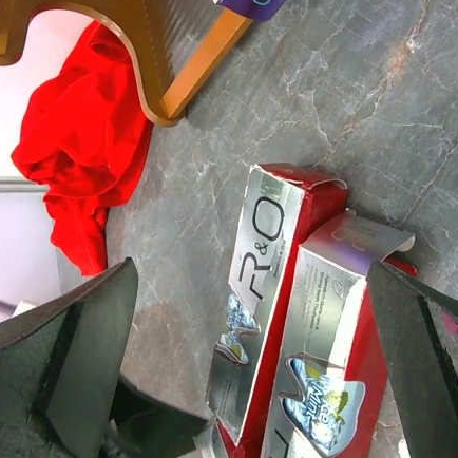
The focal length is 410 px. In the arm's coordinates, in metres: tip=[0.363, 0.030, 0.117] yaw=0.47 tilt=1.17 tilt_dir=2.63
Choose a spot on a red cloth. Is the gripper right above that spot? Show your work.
Red cloth: pixel (82, 147)
Spot straight below the gripper: (401, 255)
Error right in the picture ≈ -0.419 m
Error up in the picture ≈ 0.106 m
Picture right, in the arm's axes = (cos(yaw), sin(yaw)) = (cos(0.47), sin(0.47)) = (0.892, 0.453)
Picture up, in the arm's axes = (-sin(yaw), cos(yaw)) = (-0.453, 0.892)
Move = error right × picture right + error up × picture up = -0.419 × (0.892, 0.453) + 0.106 × (-0.453, 0.892) = (-0.422, -0.095) m
New position = tip + move = (0.363, 0.030) + (-0.422, -0.095) = (-0.059, -0.065) m
Distance to move = √((-0.422)² + (-0.095)²) = 0.433 m
Lined up (within 0.02 m)? 0.433 ≥ 0.02, so no
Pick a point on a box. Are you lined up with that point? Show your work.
Box: pixel (330, 376)
Spot straight below the gripper: (401, 255)
Error right in the picture ≈ -0.024 m
Error up in the picture ≈ -0.062 m
Picture right, in the arm's axes = (cos(yaw), sin(yaw)) = (cos(0.47), sin(0.47)) = (0.892, 0.453)
Picture up, in the arm's axes = (-sin(yaw), cos(yaw)) = (-0.453, 0.892)
Move = error right × picture right + error up × picture up = -0.024 × (0.892, 0.453) + (-0.062) × (-0.453, 0.892) = (0.007, -0.066) m
New position = tip + move = (0.363, 0.030) + (0.007, -0.066) = (0.370, -0.036) m
Distance to move = √(0.007² + (-0.066)²) = 0.066 m
Lined up (within 0.02 m)? 0.066 ≥ 0.02, so no
